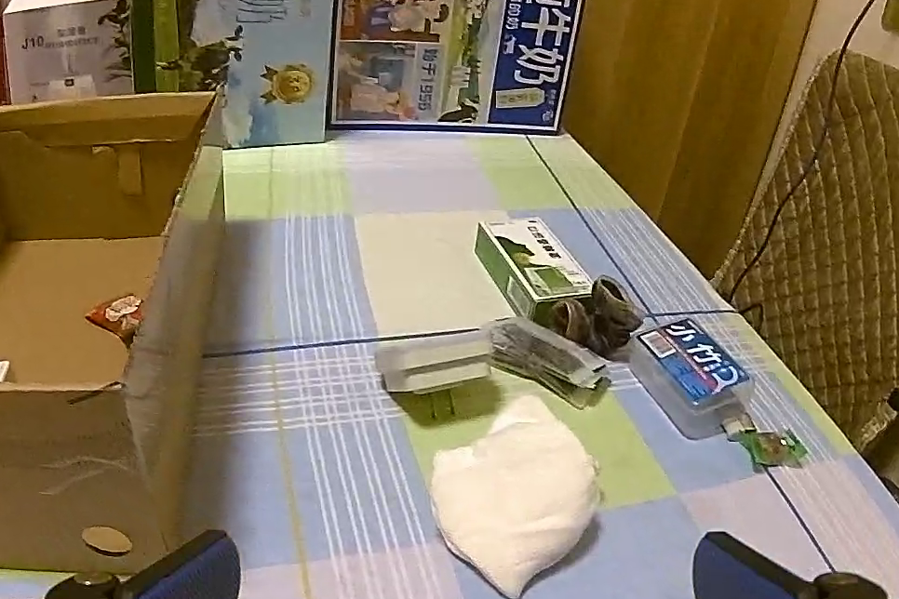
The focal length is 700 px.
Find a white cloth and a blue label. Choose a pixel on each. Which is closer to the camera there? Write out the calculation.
White cloth: pixel (519, 494), depth ≈ 35.3 cm
Blue label: pixel (684, 352), depth ≈ 46.4 cm
Depths: 35.3 < 46.4
Answer: white cloth
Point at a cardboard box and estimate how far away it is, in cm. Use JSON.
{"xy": [54, 208], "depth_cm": 50.5}
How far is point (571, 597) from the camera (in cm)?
34.5
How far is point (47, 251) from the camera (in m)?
0.508
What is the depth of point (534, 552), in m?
0.340
